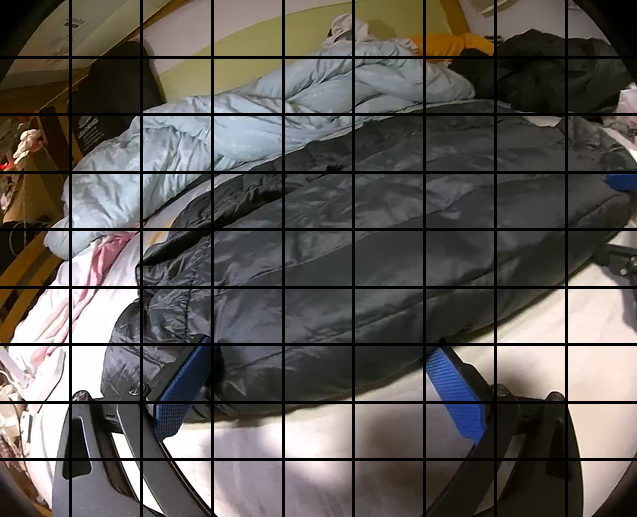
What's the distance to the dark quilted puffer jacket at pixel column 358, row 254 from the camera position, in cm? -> 10.3 centimeters.
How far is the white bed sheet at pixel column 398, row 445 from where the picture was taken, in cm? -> 7.5 centimeters.
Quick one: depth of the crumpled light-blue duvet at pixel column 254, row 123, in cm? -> 52.5 centimeters.
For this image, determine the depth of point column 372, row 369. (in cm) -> 8.7 centimeters.
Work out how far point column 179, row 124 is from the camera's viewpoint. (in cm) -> 54.1 centimeters.
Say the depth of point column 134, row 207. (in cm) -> 52.2 centimeters.
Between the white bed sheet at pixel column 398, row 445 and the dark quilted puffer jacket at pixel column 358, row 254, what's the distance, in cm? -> 8.3 centimeters.
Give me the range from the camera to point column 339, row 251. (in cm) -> 10.8 centimeters.
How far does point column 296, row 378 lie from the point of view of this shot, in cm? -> 8.8 centimeters.
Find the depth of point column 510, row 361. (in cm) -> 7.9 centimeters.
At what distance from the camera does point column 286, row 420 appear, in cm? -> 9.9 centimeters.
